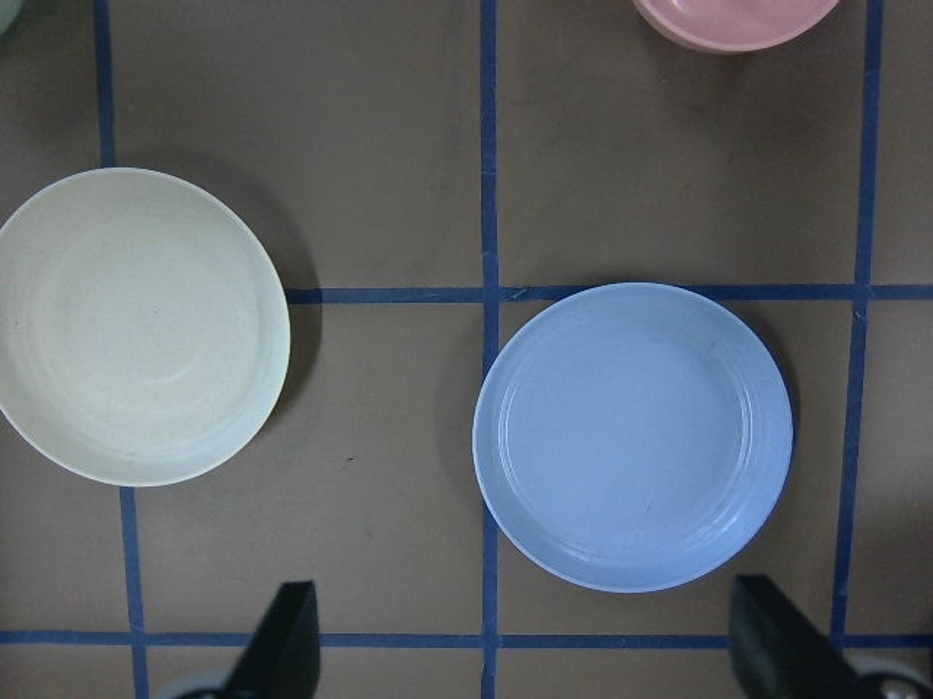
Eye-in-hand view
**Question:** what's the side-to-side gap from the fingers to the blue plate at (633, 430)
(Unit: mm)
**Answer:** Best guess: 96 mm right.

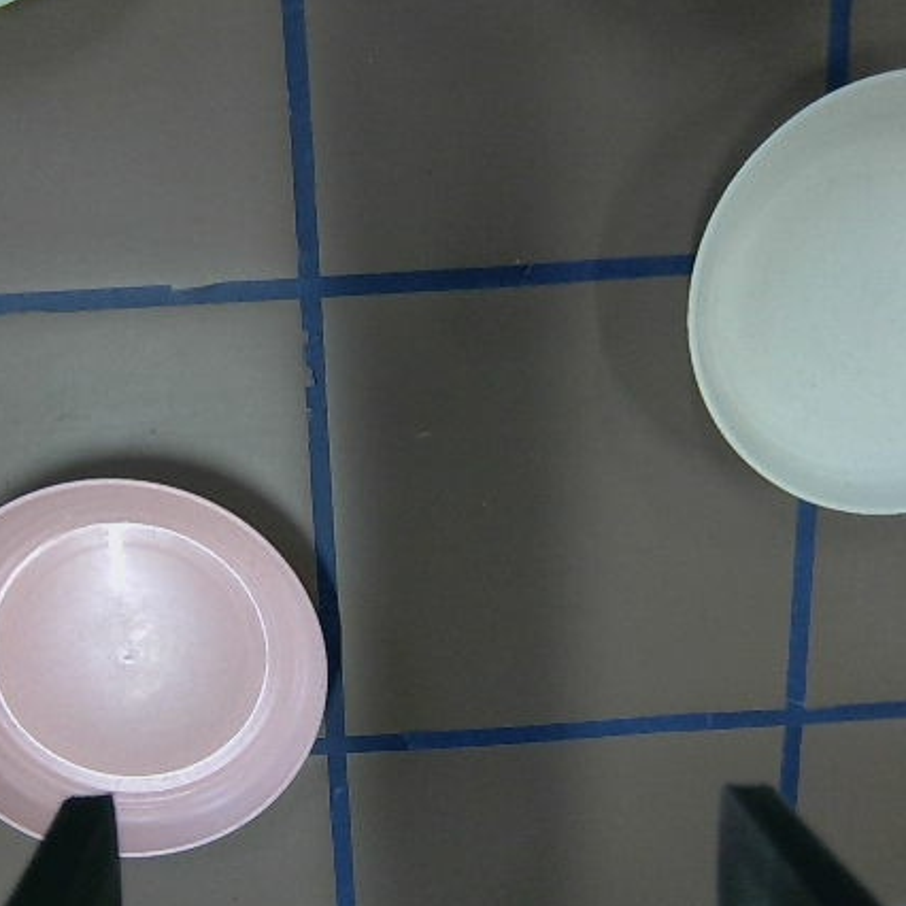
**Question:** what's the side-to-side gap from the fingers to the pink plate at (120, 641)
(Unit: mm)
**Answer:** Best guess: 113 mm left.

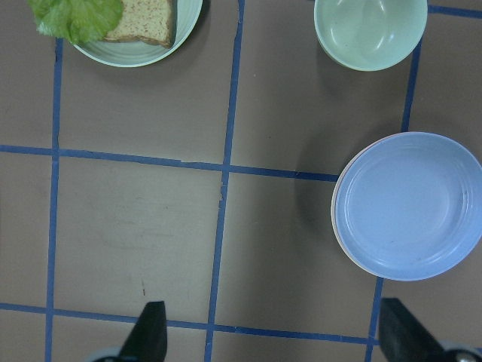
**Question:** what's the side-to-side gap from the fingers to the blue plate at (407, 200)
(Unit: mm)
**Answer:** Best guess: 222 mm right.

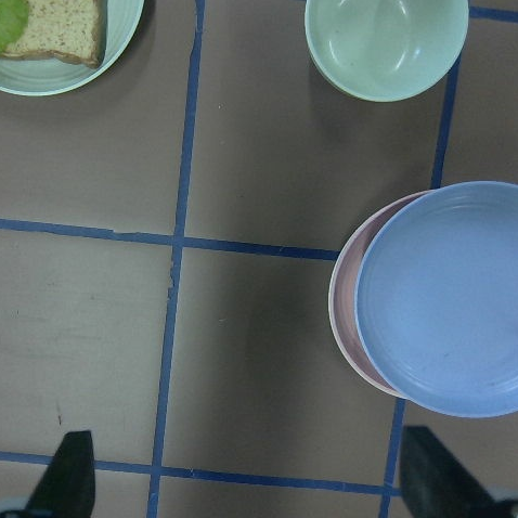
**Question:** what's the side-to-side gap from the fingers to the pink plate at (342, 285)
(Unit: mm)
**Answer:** Best guess: 120 mm right.

